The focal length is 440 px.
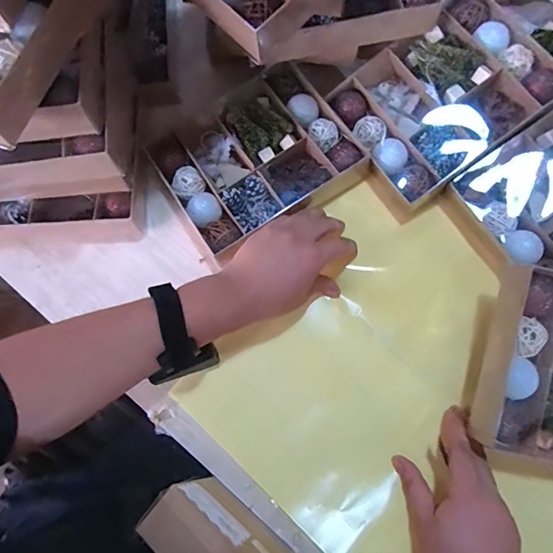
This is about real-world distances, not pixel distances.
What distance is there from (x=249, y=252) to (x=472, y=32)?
345 millimetres

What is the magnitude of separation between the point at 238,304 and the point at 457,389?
249 millimetres

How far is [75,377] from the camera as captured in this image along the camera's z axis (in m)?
0.355

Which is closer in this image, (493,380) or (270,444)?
(493,380)

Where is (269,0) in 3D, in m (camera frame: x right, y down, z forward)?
(-0.006, -0.219, 0.349)

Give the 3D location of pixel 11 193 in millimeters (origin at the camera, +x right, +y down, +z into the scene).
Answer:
(-284, -89, 473)

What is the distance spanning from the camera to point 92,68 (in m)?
0.400

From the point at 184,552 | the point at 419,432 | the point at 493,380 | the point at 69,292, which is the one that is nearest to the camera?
the point at 184,552

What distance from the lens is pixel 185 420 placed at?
467 mm

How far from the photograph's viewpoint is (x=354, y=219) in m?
0.508

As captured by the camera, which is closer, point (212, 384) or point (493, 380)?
point (493, 380)

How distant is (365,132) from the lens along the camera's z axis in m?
0.496

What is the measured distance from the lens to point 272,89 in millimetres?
517

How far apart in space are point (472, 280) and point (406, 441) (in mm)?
187

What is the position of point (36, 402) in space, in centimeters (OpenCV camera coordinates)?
(-18.4, 9.6, 33.8)

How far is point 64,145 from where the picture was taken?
409 millimetres

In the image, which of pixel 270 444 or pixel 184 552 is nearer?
pixel 184 552

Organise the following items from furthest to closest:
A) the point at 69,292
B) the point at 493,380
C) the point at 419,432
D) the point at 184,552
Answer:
the point at 69,292, the point at 419,432, the point at 493,380, the point at 184,552

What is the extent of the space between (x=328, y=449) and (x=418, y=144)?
0.345 m

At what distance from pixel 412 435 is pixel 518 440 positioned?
0.341 feet

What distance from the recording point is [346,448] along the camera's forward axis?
1.552ft

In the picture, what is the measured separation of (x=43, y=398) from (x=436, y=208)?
1.399ft

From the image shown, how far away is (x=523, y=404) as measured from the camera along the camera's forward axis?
389 mm
